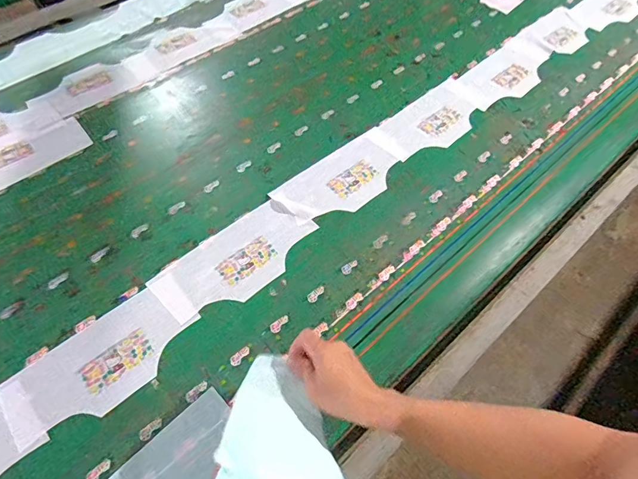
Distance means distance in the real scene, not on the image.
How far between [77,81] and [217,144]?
1.264 ft

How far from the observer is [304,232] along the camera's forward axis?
741 millimetres

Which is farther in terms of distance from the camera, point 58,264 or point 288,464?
point 58,264

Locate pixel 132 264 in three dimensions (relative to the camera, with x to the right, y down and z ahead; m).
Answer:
(-0.319, 0.043, 0.709)

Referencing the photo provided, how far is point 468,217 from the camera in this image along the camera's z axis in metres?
0.763

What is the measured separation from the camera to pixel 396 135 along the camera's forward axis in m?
0.866

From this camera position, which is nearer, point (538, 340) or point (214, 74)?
point (214, 74)

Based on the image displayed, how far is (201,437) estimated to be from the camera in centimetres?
56.8

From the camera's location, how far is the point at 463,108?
908 mm

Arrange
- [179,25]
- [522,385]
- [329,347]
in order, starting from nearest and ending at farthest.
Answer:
1. [329,347]
2. [179,25]
3. [522,385]

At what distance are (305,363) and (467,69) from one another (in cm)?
81.2

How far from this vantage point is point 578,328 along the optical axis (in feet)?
5.145

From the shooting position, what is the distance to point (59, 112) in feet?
2.889

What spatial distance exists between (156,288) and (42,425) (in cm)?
23.4

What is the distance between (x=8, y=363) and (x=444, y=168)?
0.814m

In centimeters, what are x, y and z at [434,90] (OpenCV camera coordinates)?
(26.0, -33.3, 92.7)

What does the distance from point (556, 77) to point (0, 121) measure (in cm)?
122.6

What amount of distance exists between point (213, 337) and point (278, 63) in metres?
0.664

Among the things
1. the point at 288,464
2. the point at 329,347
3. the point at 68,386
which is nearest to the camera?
the point at 288,464

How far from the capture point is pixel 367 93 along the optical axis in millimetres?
936

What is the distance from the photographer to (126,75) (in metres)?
0.949

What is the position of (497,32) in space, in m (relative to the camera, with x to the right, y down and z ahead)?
(0.455, -0.528, 1.056)

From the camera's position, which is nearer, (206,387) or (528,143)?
(206,387)
